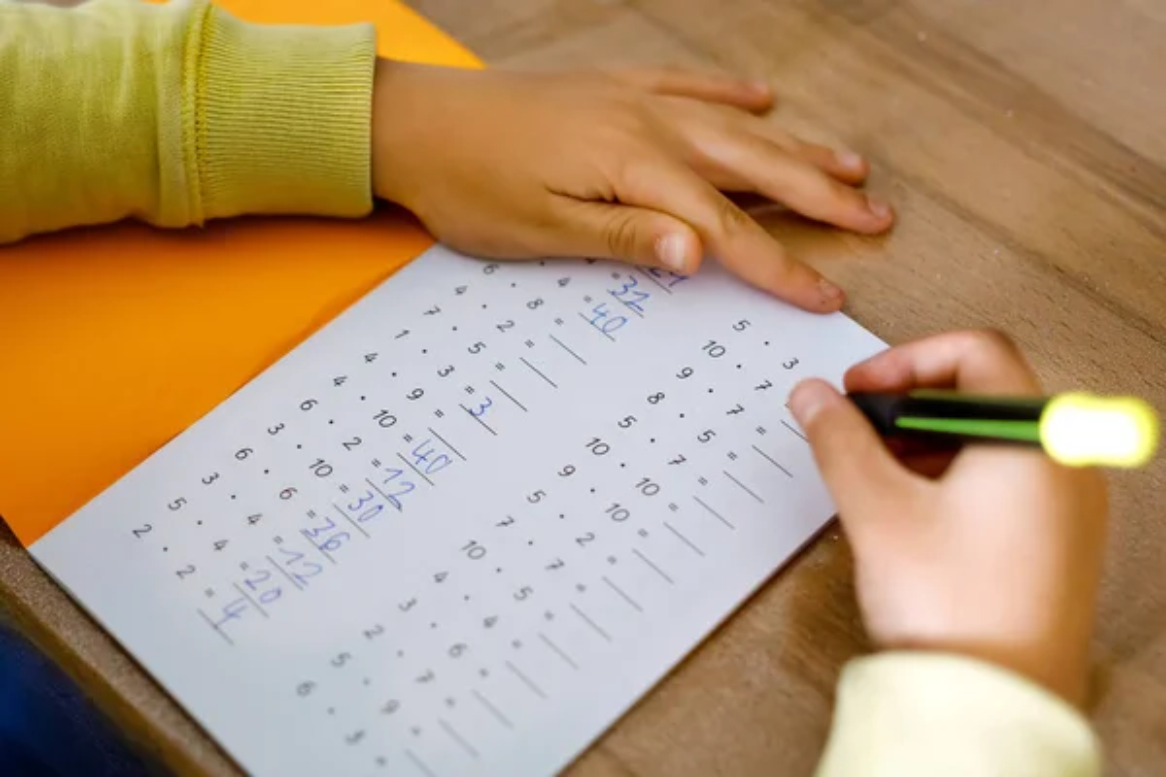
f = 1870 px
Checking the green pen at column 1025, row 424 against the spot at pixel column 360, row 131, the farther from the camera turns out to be the spot at pixel column 360, row 131.
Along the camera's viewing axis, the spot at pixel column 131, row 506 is 59.1 centimeters out.
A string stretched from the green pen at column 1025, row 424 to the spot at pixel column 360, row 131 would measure 26.6 centimeters.
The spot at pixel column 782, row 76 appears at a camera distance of 69.7 centimeters.
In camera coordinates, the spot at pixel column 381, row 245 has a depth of 66.1 centimeters.
